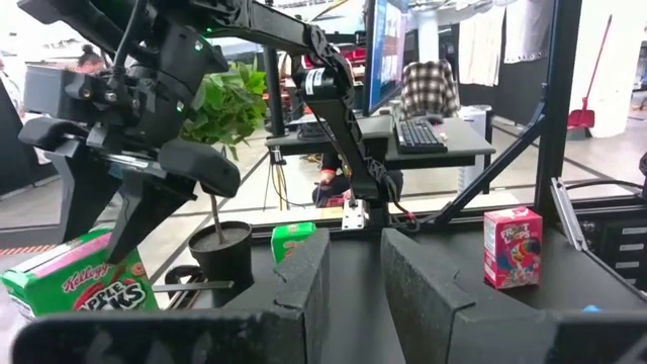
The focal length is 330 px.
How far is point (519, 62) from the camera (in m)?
4.43
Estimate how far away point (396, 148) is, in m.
1.18
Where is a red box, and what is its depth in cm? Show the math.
Position in the image: (513, 223)
Endpoints: (513, 208), (513, 286)
Span in pixels = 286 − 208 = 78 px
True span ≈ 12.7 cm
Distance = focal length × true span ÷ span in pixels = 330 × 12.7 ÷ 78 = 53.7 cm
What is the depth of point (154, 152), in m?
0.26
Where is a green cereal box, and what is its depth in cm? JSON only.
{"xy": [66, 281], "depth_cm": 22.9}
